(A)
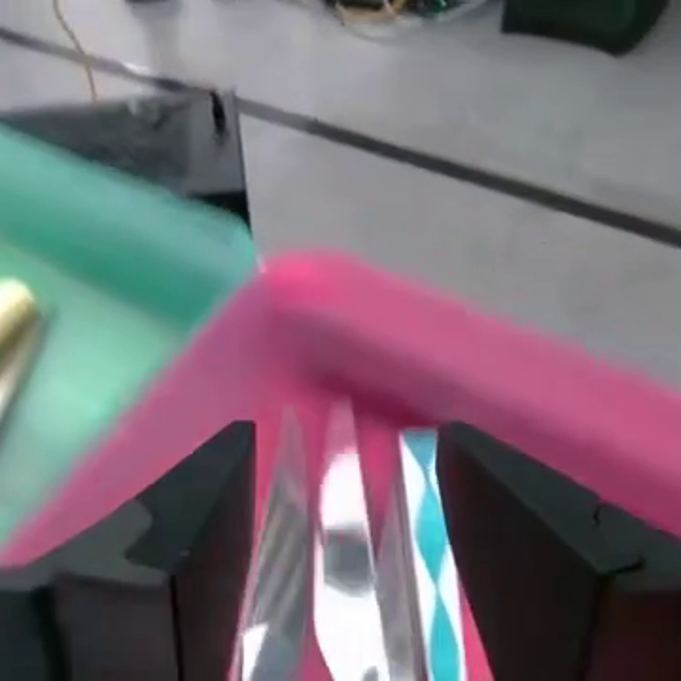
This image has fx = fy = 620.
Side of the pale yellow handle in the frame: left.
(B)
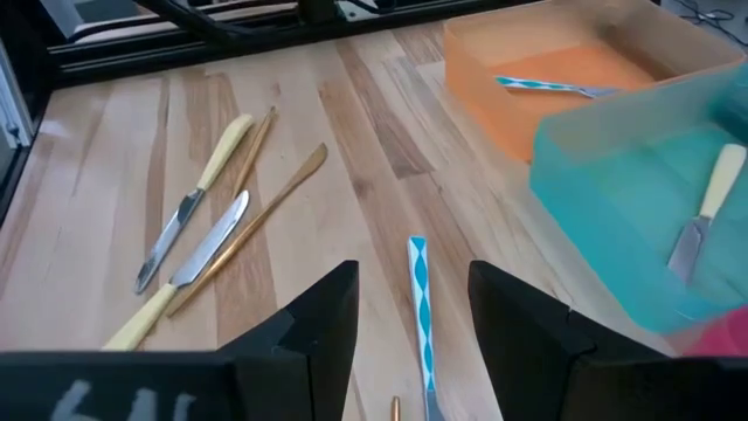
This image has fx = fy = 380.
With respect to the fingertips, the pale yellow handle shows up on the left side of the frame.
